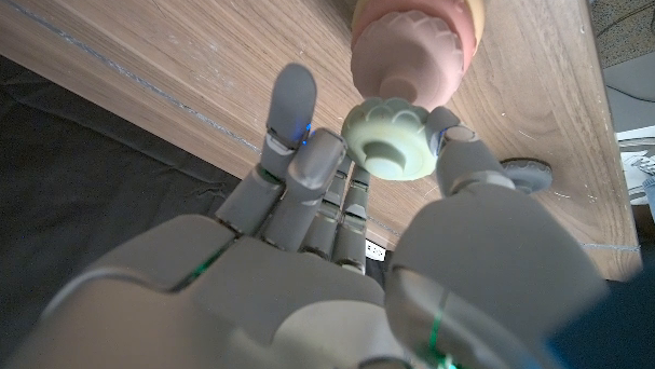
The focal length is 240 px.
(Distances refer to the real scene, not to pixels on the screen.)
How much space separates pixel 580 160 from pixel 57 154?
2.792 ft

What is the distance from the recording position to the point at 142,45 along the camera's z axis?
32.0cm

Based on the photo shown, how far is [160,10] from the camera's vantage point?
0.260 metres

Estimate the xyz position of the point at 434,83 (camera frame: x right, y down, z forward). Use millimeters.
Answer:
(61, -53, 138)

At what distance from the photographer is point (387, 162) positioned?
0.130 metres

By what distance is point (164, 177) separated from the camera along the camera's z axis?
609 millimetres

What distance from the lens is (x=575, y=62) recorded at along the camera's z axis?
0.564 feet

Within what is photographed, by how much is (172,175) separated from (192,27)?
0.454 meters

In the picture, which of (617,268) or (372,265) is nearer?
(617,268)

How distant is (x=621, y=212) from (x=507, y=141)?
0.652 feet

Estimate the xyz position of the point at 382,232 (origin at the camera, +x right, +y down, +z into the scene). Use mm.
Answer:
(173, 139, 743)

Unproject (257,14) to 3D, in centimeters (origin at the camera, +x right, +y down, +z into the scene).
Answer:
(-6.3, -14.1, 22.6)

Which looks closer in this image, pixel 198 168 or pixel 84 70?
pixel 84 70

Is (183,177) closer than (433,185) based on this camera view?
No

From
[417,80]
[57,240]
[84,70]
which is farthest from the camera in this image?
[57,240]

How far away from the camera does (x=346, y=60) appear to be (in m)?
0.237

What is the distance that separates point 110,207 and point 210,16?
0.506 metres

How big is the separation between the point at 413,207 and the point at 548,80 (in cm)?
33.2

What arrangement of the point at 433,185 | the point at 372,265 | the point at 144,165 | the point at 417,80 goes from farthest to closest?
1. the point at 372,265
2. the point at 144,165
3. the point at 433,185
4. the point at 417,80

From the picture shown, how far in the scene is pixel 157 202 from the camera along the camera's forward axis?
23.38 inches

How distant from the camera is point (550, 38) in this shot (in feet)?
0.540

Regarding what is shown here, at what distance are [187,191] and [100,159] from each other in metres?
0.174

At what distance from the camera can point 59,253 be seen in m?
0.482
